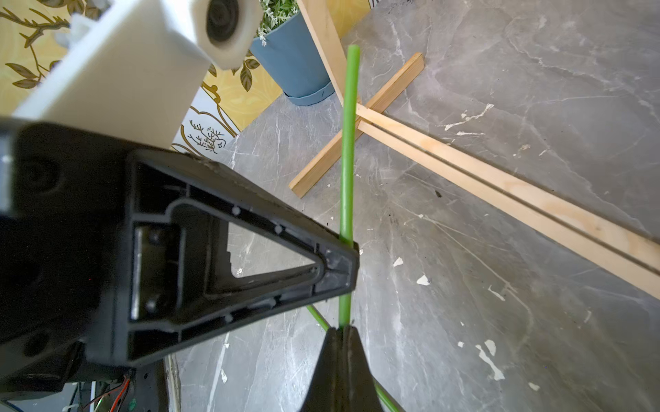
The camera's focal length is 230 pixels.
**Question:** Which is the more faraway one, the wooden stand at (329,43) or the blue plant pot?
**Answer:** the blue plant pot

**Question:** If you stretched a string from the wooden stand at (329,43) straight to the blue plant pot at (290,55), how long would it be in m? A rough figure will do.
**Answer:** approximately 0.12m

